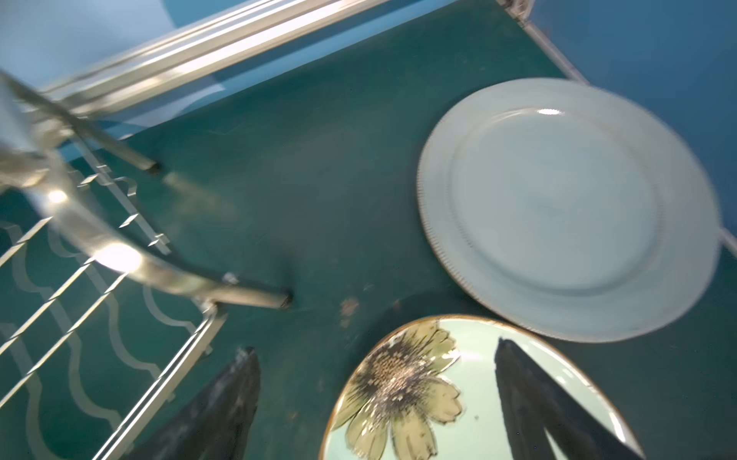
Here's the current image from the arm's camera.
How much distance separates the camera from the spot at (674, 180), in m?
0.219 meters

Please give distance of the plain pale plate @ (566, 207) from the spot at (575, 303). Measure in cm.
7.8 centimeters

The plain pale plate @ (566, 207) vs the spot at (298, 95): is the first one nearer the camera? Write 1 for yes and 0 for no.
1

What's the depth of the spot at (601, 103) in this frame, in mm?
239 millimeters

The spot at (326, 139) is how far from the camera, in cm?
29.1 centimeters

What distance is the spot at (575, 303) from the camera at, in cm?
19.5 centimeters

